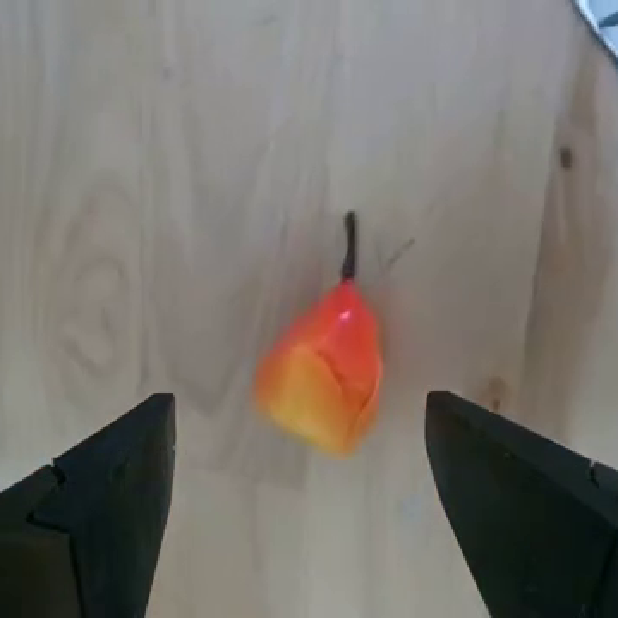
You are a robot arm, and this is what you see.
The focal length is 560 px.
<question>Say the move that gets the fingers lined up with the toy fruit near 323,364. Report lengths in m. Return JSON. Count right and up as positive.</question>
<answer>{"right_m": 0.005, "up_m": 0.009}</answer>
